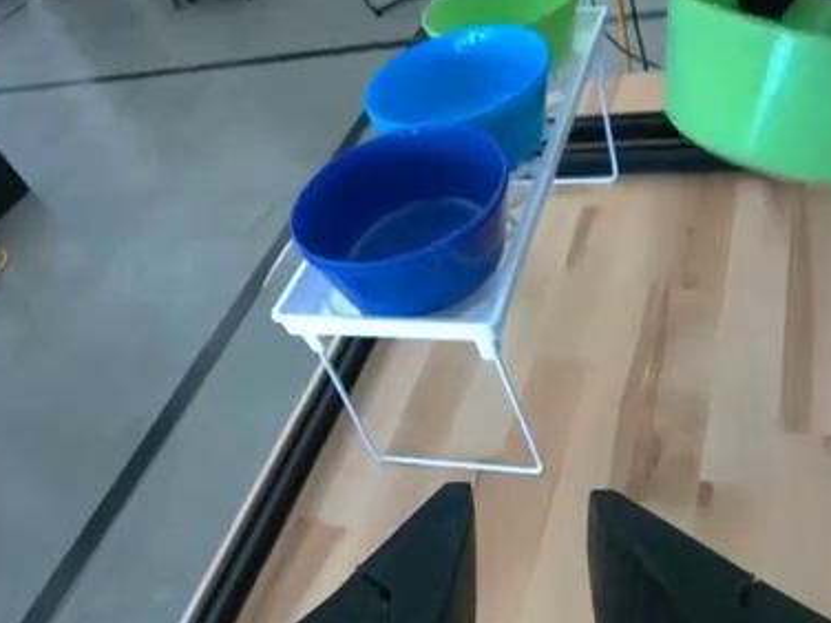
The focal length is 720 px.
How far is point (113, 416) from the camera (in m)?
1.961
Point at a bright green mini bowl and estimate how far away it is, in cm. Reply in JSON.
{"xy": [823, 98], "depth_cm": 23.5}
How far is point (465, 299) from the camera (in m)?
0.374
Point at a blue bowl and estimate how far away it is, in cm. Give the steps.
Location: (401, 208)
Endpoints: (292, 220), (505, 220)
Span in the image = 505 - 292 = 213 px
Physical span: about 11.7 cm
Distance from the camera = focal length * physical span / span in the image = 720 * 11.7 / 213 = 39.5 cm
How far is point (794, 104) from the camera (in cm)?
23.9
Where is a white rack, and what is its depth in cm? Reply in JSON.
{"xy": [317, 312], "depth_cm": 39.7}
